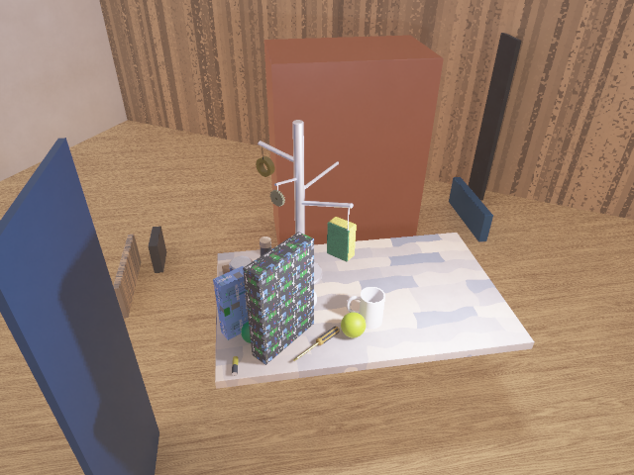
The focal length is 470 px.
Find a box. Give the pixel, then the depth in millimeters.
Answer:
[280,296], 1116 millimeters

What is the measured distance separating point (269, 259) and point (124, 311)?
6.031 feet

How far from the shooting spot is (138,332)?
254.7 centimetres

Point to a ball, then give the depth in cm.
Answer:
(353, 325), 121.9 cm

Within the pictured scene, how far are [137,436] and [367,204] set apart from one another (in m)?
1.781

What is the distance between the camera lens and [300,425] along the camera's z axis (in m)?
2.099

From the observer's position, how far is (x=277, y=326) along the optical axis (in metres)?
1.156

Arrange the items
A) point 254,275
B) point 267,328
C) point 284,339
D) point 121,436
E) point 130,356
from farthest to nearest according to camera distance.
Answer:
point 130,356
point 121,436
point 284,339
point 267,328
point 254,275

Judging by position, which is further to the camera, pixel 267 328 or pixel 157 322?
pixel 157 322

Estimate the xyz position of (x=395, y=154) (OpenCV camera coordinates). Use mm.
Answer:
(454, -477, 2735)

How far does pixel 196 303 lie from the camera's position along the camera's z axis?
2733mm

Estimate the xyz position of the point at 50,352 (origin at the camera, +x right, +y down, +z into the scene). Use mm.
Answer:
(-602, 260, 1069)

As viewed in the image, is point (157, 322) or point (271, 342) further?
point (157, 322)

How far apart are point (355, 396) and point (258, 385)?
465mm

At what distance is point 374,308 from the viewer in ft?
4.073

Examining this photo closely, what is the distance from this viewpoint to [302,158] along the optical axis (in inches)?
48.55

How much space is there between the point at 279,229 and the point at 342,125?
74.2 centimetres

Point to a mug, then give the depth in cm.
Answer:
(369, 309), 124.6 cm

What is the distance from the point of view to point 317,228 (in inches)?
115.82

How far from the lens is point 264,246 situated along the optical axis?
4.002 ft
